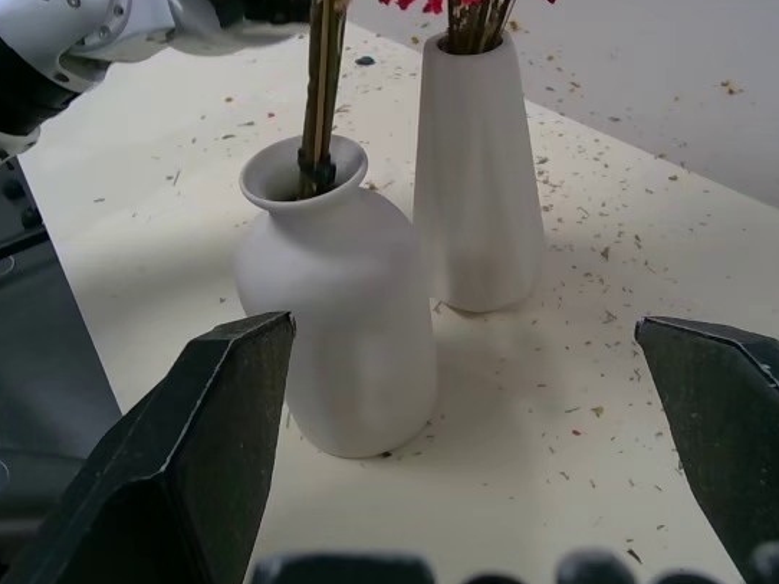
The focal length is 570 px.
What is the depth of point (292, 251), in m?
0.196
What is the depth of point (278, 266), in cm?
20.0
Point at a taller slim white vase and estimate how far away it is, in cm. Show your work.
Pixel: (476, 194)
Edges: (415, 180), (532, 164)
Size in pixels = sqrt((532 - 415)**2 + (180 - 164)**2) = 118 px
True size ~ 5.9 cm
Depth = focal length * true size / size in pixels = 570 * 5.9 / 118 = 28.5 cm
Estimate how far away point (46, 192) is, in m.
0.472
